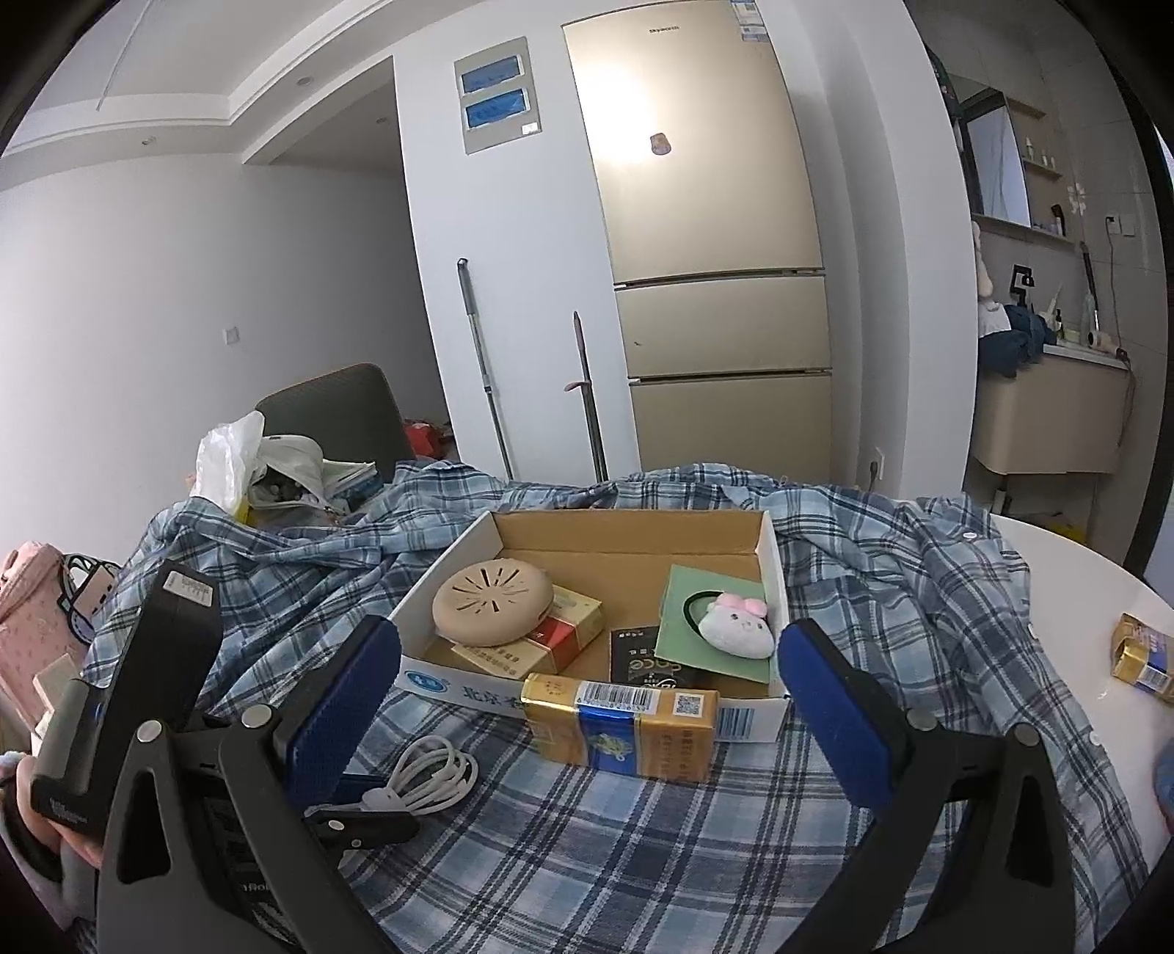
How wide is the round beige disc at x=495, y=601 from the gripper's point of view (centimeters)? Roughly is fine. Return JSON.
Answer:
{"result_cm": 8}
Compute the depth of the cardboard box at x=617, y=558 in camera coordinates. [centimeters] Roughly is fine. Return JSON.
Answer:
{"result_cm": 37}
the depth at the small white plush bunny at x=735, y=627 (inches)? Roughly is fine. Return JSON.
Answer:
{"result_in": 9}
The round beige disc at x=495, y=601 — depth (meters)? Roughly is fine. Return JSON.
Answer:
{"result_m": 0.28}
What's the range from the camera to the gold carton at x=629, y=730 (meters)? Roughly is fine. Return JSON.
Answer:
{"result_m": 0.17}
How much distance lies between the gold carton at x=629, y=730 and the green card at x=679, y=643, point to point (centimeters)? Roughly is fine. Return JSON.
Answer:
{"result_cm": 8}
